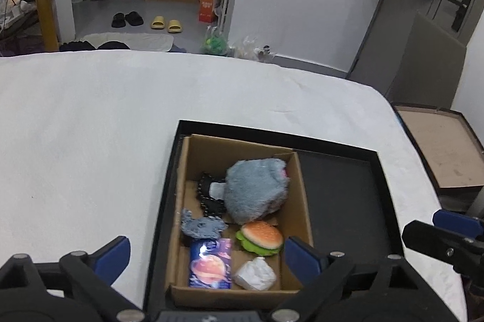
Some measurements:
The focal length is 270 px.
(1) What depth would a depth sensor at the camera report for the small grey-blue toy seen at (255, 184)? Measure in centimetres.
Solution: 30.1 centimetres.
(2) What depth would a depth sensor at the camera report for the black tray seen at (350, 203)? Measure in centimetres.
Solution: 39.0 centimetres.
(3) What depth would a depth sensor at the camera report for the large cardboard box seen at (211, 155)? Measure in centimetres.
Solution: 33.6 centimetres.
(4) Edge to edge, how wide is the small grey-blue toy seen at (255, 184)? Measure in centimetres.
Solution: 7.6 centimetres.
(5) Work out how far the small grey-blue toy seen at (255, 184) is from the large cardboard box seen at (211, 155). Measure in centimetres.
Solution: 7.0 centimetres.
